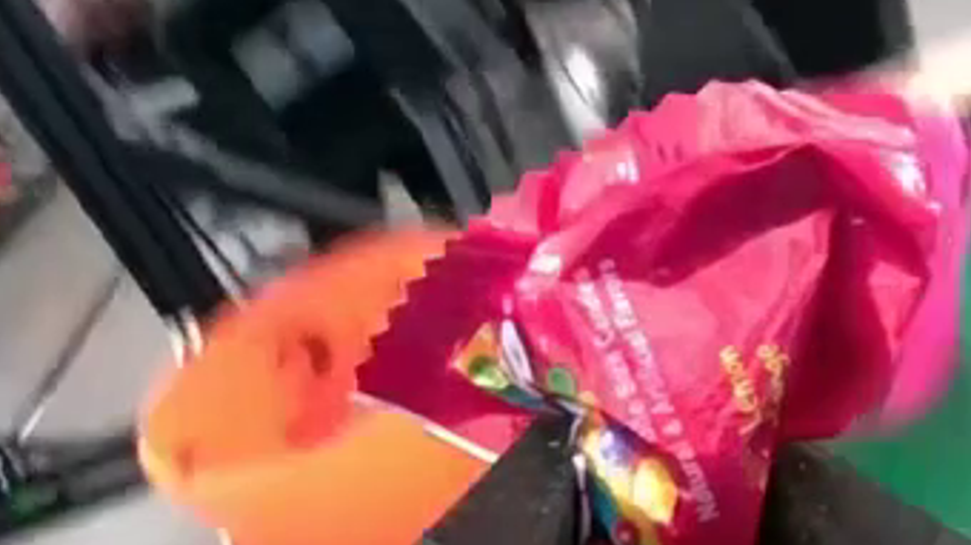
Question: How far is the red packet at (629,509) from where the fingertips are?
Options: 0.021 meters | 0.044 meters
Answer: 0.021 meters

